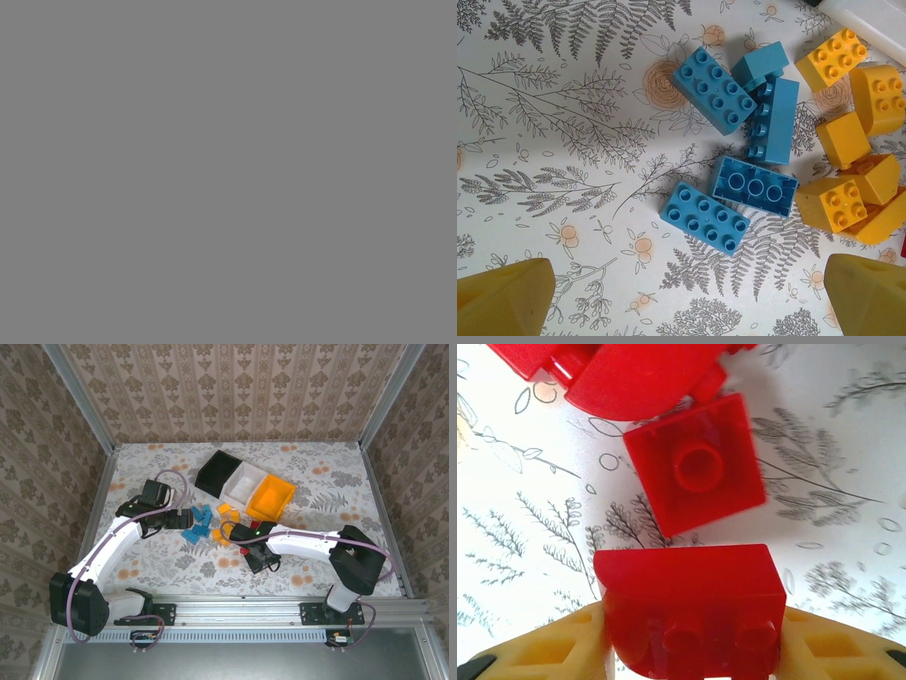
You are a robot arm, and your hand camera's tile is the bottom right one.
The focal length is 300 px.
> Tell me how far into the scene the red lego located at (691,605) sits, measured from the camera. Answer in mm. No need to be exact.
71
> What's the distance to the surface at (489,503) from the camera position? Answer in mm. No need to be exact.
102
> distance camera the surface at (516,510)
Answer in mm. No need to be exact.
103
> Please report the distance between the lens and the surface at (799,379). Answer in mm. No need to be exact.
94
